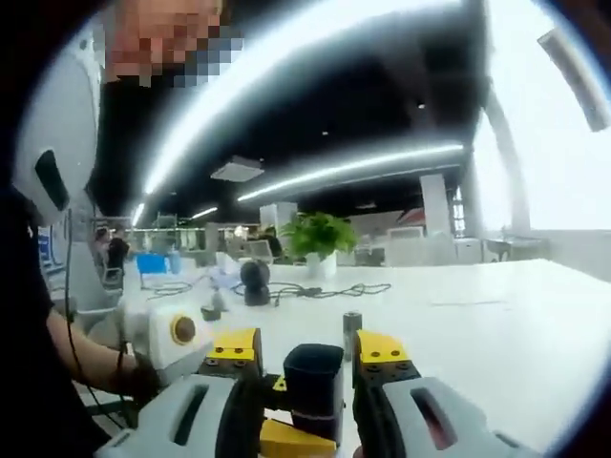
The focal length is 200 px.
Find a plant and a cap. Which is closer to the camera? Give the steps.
Plant: at (317, 239), depth ≈ 88.0 cm
Cap: at (312, 373), depth ≈ 7.4 cm
Comparison: 7.4 < 88.0
Closer to the camera: cap
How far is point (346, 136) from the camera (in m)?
2.985
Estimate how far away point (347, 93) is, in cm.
198.7
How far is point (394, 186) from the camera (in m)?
4.759
